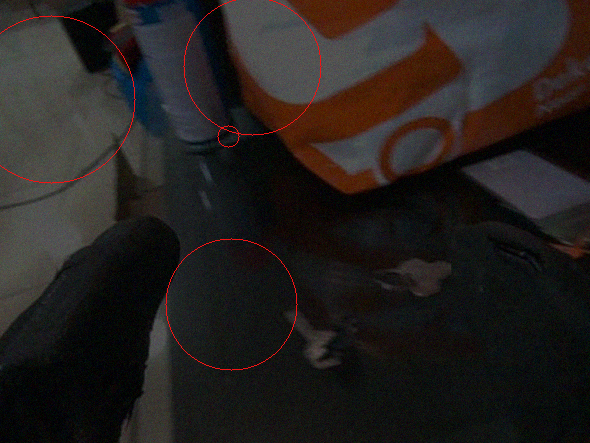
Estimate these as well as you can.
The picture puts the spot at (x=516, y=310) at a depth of 7.7 centimetres.
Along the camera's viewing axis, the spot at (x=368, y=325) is 27.6 centimetres out.
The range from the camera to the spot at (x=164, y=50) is 37.8 centimetres.
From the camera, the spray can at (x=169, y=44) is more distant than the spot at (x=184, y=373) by 9.8 centimetres.
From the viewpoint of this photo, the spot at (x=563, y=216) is 28.7 centimetres away.
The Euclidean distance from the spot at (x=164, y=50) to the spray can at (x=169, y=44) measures 0.7 centimetres.
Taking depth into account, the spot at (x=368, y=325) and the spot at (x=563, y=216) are 14.3 centimetres apart.
